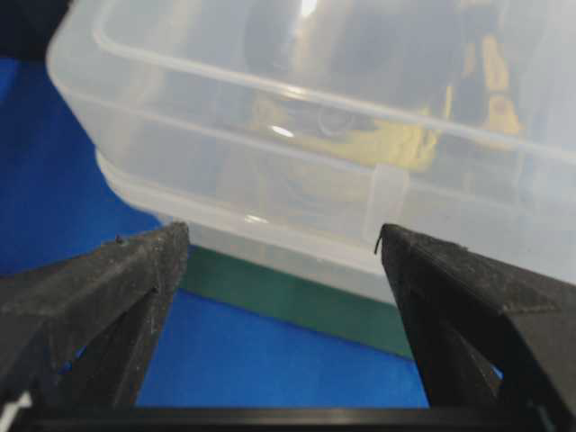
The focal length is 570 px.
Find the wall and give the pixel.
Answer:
(316, 171)

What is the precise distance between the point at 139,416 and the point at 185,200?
0.555ft

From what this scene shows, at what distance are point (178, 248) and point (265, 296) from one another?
139mm

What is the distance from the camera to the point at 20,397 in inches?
3.42

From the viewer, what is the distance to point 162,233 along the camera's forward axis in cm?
14.8

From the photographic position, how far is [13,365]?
0.089 meters

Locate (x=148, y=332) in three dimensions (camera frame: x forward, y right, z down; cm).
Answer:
(13.7, -3.1, 2.9)

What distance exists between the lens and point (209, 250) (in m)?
0.299

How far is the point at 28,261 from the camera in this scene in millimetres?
300

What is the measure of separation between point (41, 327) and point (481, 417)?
2.89 inches

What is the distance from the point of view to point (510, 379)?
8.9 cm

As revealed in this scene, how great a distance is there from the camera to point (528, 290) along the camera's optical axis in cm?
10.2

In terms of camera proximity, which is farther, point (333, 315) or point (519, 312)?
point (333, 315)

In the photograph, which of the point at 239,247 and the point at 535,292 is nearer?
the point at 535,292

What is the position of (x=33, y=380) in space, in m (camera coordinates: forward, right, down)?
(0.089, -0.038, 0.026)

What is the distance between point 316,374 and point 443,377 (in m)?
0.154

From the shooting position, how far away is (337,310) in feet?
0.929

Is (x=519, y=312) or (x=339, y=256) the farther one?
(x=339, y=256)
